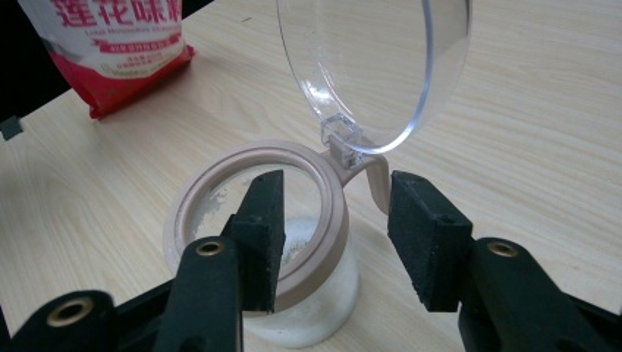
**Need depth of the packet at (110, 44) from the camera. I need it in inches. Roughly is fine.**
12

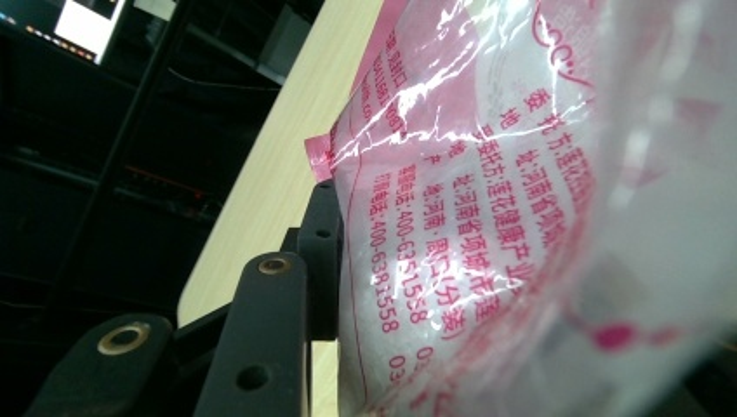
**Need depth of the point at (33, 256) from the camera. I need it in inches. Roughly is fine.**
58

